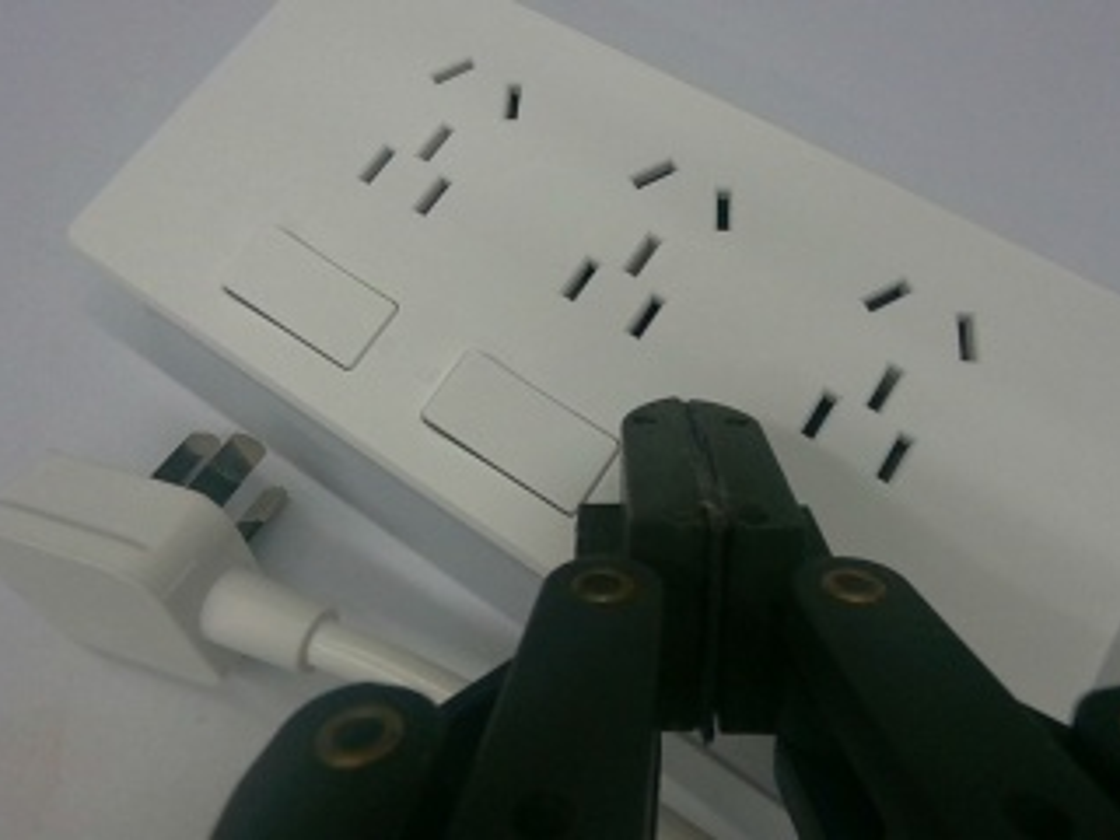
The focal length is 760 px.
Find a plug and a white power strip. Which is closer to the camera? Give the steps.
Plug: pixel (117, 547), depth ≈ 10.5 cm
White power strip: pixel (491, 243), depth ≈ 12.8 cm
Depths: 10.5 < 12.8
Closer: plug
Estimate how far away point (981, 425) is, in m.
0.112
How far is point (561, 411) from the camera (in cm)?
11.7
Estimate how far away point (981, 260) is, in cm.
12.1
